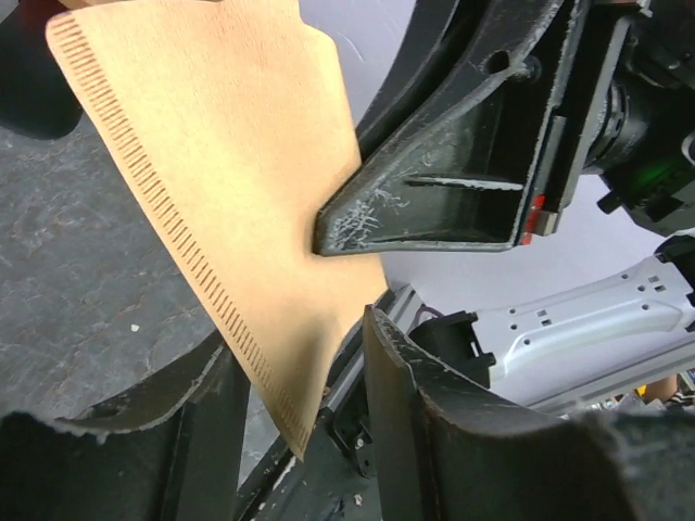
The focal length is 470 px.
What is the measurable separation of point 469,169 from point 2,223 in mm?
328

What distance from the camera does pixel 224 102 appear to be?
0.100 m

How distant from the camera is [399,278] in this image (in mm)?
834

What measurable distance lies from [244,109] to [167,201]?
0.029 metres

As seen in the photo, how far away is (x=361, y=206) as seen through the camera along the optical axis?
0.141 metres

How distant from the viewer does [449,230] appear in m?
0.173

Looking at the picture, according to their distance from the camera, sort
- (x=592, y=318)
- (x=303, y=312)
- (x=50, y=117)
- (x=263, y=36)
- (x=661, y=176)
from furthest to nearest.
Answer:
(x=592, y=318) → (x=50, y=117) → (x=661, y=176) → (x=303, y=312) → (x=263, y=36)

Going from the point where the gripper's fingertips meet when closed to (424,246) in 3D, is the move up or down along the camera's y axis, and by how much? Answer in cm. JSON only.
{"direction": "up", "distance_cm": 2.4}

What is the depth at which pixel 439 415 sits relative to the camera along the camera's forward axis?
6.8cm

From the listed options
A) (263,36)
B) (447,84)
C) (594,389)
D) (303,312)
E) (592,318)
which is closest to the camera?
(263,36)

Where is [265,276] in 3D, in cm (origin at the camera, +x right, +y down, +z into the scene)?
(-2.1, 0.4, 11.8)

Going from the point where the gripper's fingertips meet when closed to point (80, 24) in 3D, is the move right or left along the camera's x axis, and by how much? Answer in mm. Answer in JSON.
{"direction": "left", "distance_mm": 33}

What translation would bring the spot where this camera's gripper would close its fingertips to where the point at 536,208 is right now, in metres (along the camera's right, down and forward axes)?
(0.083, -0.038, 0.031)

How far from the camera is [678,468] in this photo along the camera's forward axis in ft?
0.106

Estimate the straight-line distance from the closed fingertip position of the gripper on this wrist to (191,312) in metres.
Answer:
0.297

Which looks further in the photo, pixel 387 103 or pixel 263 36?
pixel 387 103

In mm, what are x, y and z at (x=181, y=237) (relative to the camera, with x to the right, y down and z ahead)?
(-34, -5, 95)

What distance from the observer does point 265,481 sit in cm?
38.4

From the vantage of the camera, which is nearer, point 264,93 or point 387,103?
point 264,93

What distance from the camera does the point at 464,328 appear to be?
48.2cm

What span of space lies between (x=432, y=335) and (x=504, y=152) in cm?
33.5

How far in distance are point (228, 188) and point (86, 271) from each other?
1.002ft

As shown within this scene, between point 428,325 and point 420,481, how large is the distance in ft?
1.430

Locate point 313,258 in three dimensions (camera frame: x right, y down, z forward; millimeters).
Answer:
(-10, 0, 138)

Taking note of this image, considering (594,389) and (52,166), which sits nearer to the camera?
(52,166)

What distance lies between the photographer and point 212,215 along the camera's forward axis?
10.1cm

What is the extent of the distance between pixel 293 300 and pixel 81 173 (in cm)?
36.0
